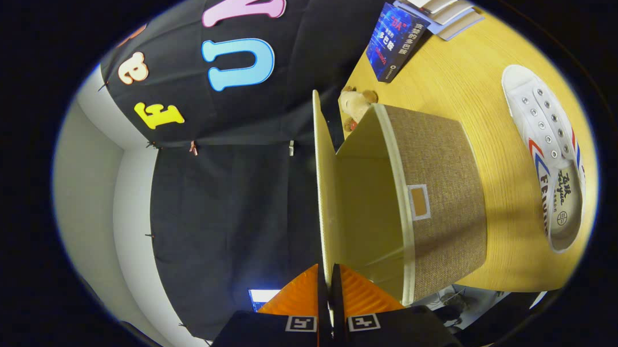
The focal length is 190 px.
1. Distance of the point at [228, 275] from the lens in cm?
90.1 cm, roughly.
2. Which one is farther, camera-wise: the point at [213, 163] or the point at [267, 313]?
The point at [213, 163] is more distant.
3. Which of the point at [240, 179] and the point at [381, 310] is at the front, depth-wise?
The point at [381, 310] sits closer.
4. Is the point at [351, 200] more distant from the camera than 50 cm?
no
